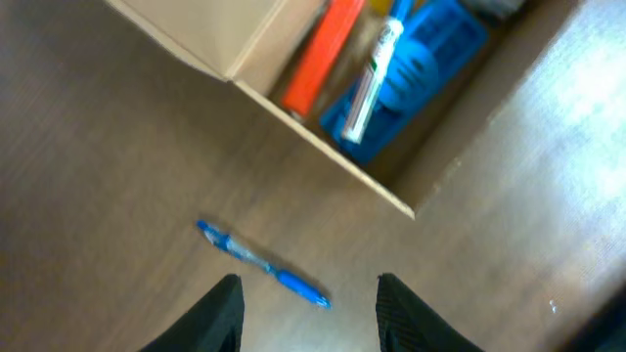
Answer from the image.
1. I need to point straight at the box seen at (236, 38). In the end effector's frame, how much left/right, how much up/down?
4.3cm to the left / 6.4cm up
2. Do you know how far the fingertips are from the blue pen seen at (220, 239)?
21.1cm
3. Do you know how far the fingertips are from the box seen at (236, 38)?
14.7cm
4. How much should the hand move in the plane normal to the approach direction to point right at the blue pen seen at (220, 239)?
8.4cm to the left / 10.5cm down
